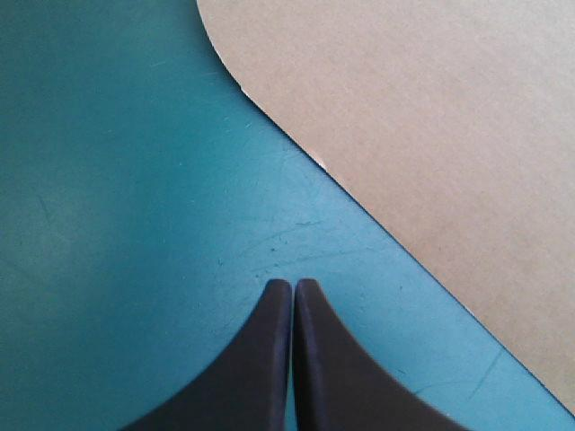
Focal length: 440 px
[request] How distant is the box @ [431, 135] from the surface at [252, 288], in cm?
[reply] 12.3 centimeters
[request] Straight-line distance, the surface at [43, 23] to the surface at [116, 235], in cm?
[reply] 14.0 centimeters
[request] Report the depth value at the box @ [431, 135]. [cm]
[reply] 23.5 centimeters
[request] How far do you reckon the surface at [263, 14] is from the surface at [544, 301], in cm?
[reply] 21.1 centimeters
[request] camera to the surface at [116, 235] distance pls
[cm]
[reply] 23.7 centimeters
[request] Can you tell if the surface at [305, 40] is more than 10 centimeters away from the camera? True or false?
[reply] True
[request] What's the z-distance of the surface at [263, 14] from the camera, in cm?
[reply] 25.8 centimeters
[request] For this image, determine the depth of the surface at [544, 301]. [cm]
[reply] 21.2 centimeters
